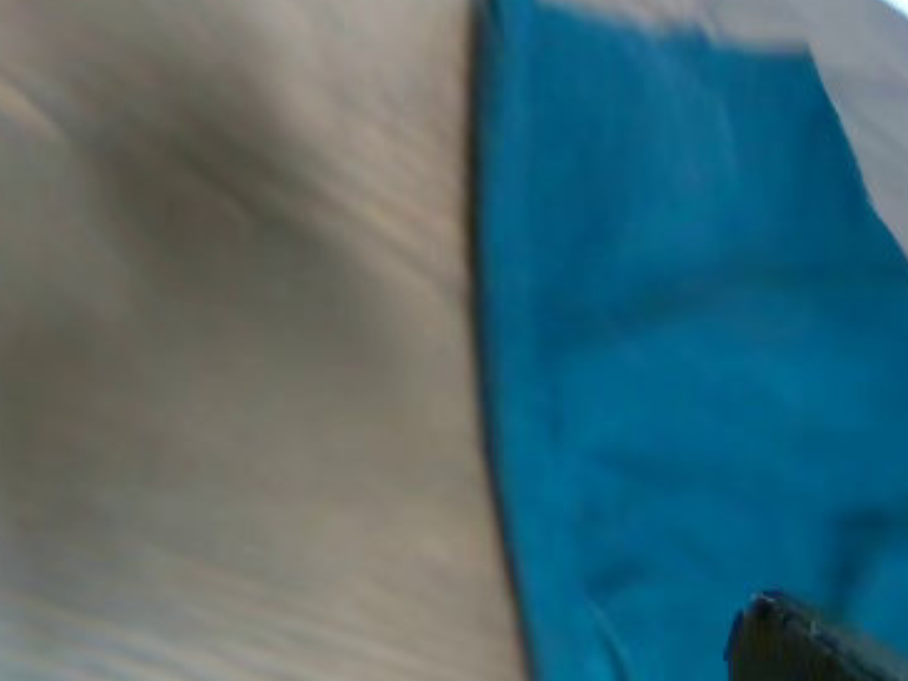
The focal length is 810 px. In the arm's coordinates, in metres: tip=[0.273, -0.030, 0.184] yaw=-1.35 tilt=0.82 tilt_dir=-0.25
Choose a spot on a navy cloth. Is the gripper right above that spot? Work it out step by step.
Navy cloth: pixel (739, 442)
Spot straight below the gripper: (85, 586)
Gap right in the picture ≈ 0.303 m
Gap up in the picture ≈ 0.067 m
Picture right, in the arm's axes = (cos(yaw), sin(yaw)) = (cos(-1.35), sin(-1.35)) = (0.219, -0.976)
Picture up, in the arm's axes = (-sin(yaw), cos(yaw)) = (0.976, 0.219)
Move = gap right × picture right + gap up × picture up = 0.303 × (0.219, -0.976) + 0.067 × (0.976, 0.219) = (0.132, -0.281) m
Target = tip + move = (0.273, -0.030) + (0.132, -0.281) = (0.405, -0.311) m
Length of the move = √(0.132² + (-0.281)²) = 0.310 m
Lined up (within 0.02 m)? 0.310 ≥ 0.02, so no
